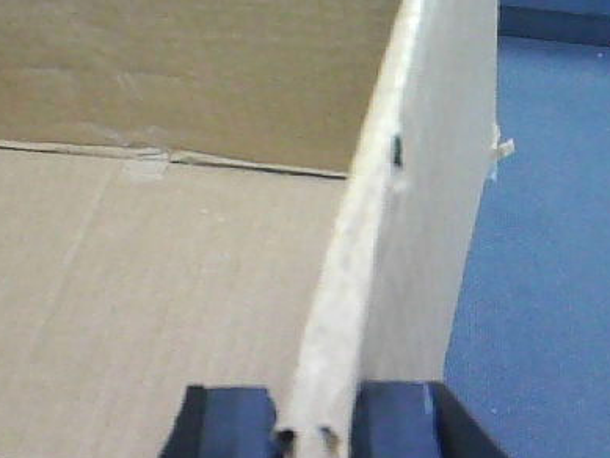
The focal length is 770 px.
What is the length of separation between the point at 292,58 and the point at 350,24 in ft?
0.104

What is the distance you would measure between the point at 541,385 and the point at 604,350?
0.196 ft

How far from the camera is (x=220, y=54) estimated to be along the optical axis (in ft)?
1.002

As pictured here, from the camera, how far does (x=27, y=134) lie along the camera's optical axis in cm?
38.1

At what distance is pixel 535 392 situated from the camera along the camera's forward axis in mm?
537

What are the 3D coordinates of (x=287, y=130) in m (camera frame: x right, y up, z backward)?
(-0.008, 0.042, -0.333)

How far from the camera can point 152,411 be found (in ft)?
0.977

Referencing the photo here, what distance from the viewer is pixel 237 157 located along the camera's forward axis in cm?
35.8

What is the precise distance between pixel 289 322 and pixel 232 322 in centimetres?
2.3

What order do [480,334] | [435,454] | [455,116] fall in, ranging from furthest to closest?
[480,334]
[455,116]
[435,454]

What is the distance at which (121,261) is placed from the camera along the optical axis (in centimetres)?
34.0

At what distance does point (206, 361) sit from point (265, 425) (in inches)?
8.54

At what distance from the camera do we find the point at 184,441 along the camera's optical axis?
0.095 metres

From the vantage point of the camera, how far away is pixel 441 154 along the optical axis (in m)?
0.151

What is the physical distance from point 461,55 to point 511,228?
47.1 centimetres

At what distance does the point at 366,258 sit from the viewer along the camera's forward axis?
0.100 metres

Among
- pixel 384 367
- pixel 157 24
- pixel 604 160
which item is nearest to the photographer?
pixel 384 367

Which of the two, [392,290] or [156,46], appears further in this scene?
[156,46]

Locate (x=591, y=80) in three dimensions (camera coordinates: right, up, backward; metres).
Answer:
(0.285, 0.148, -0.774)

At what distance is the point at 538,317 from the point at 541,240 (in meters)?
0.076

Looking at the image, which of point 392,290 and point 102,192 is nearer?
point 392,290

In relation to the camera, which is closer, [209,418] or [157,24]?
[209,418]

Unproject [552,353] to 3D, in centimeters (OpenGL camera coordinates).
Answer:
(17.8, -9.0, -56.1)
